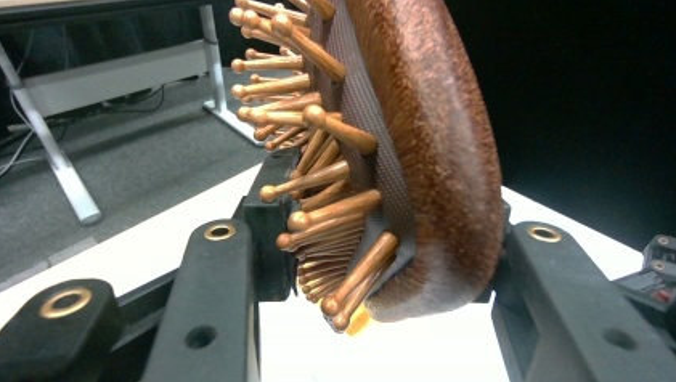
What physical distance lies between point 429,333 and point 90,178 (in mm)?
1549

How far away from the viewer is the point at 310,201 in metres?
0.088

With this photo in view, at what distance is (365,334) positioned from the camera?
0.334 metres

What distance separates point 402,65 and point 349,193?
0.112 ft

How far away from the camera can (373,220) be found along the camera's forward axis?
8.2cm

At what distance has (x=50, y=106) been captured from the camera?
4.244ft

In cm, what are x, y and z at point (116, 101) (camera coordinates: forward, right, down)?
(180.0, -115.4, -46.4)

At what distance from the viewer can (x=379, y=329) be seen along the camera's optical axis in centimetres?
33.9

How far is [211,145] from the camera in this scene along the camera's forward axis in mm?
1649

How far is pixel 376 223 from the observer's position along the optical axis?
0.269 ft

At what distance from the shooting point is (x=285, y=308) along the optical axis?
348 millimetres

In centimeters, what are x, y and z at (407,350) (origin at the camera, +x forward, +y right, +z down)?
(32.6, 6.5, 15.0)

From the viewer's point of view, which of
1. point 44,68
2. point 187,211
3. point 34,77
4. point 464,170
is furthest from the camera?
point 44,68

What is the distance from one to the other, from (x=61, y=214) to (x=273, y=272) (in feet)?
5.057

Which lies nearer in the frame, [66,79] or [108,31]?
[66,79]

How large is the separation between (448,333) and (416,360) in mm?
46

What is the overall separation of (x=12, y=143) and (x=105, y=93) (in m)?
0.578

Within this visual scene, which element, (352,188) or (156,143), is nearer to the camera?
(352,188)

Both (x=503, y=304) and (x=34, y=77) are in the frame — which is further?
(x=34, y=77)

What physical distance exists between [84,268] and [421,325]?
369mm

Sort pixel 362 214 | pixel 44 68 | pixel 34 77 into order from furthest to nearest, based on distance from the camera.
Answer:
1. pixel 44 68
2. pixel 34 77
3. pixel 362 214

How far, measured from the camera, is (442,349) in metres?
0.330

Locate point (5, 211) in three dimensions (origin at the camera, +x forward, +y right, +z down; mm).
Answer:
(1254, -1207, 73)
